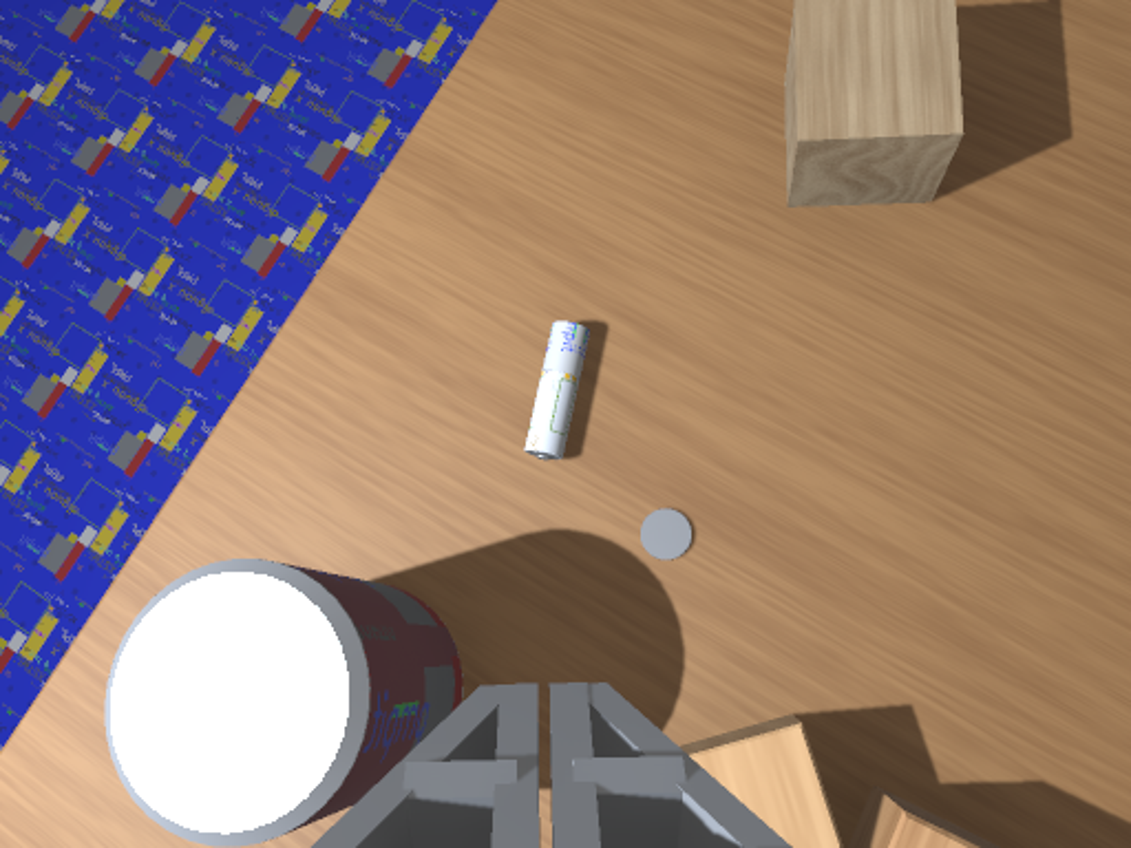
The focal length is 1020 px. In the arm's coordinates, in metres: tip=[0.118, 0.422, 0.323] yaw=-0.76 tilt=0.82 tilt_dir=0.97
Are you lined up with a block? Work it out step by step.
Block: at (772, 778)
Spot straight below the gripper: (674, 665)
Offset right in the image ≈ 0.029 m
Offset up in the image ≈ -0.032 m
Image right, in the arm's axes = (cos(yaw), sin(yaw)) = (cos(-0.76), sin(-0.76)) = (0.725, -0.689)
Image up, in the arm's axes = (-sin(yaw), cos(yaw)) = (0.689, 0.725)
Move = offset right × image right + offset up × image up = 0.029 × (0.725, -0.689) + (-0.032) × (0.689, 0.725) = (-0.001, -0.043) m
Target = tip + move = (0.118, 0.422) + (-0.001, -0.043) = (0.117, 0.379) m
Distance to move = √((-0.001)² + (-0.043)²) = 0.043 m
Lined up (within 0.02 m)? 0.043 ≥ 0.02, so no
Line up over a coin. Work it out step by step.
Coin: at (666, 533)
Spot straight below the gripper: (674, 665)
Offset right in the image ≈ -0.001 m
Offset up in the image ≈ 0.047 m
Image right, in the arm's axes = (cos(yaw), sin(yaw)) = (cos(-0.76), sin(-0.76)) = (0.725, -0.689)
Image up, in the arm's axes = (-sin(yaw), cos(yaw)) = (0.689, 0.725)
Move = offset right × image right + offset up × image up = -0.001 × (0.725, -0.689) + 0.047 × (0.689, 0.725) = (0.032, 0.035) m
Target = tip + move = (0.118, 0.422) + (0.032, 0.035) = (0.150, 0.457) m
Distance to move = √(0.032² + 0.035²) = 0.047 m
Lined up to begin with (within 0.02 m)? 0.047 ≥ 0.02, so no
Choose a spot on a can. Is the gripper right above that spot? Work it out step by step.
Can: at (272, 696)
Spot straight below the gripper: (674, 665)
Offset right in the image ≈ -0.100 m
Offset up in the image ≈ -0.004 m
Image right, in the arm's axes = (cos(yaw), sin(yaw)) = (cos(-0.76), sin(-0.76)) = (0.725, -0.689)
Image up, in the arm's axes = (-sin(yaw), cos(yaw)) = (0.689, 0.725)
Move = offset right × image right + offset up × image up = -0.100 × (0.725, -0.689) + (-0.004) × (0.689, 0.725) = (-0.075, 0.066) m
Target = tip + move = (0.118, 0.422) + (-0.075, 0.066) = (0.043, 0.488) m
Distance to move = √((-0.075)² + 0.066²) = 0.100 m
Lined up (within 0.02 m)? 0.100 ≥ 0.02, so no
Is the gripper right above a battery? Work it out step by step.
Battery: at (557, 389)
Spot straight below the gripper: (674, 665)
Offset right in the image ≈ -0.038 m
Offset up in the image ≈ 0.099 m
Image right, in the arm's axes = (cos(yaw), sin(yaw)) = (cos(-0.76), sin(-0.76)) = (0.725, -0.689)
Image up, in the arm's axes = (-sin(yaw), cos(yaw)) = (0.689, 0.725)
Move = offset right × image right + offset up × image up = -0.038 × (0.725, -0.689) + 0.099 × (0.689, 0.725) = (0.041, 0.098) m
Target = tip + move = (0.118, 0.422) + (0.041, 0.098) = (0.159, 0.520) m
Distance to move = √(0.041² + 0.098²) = 0.106 m
Lined up (within 0.02 m)? 0.106 ≥ 0.02, so no
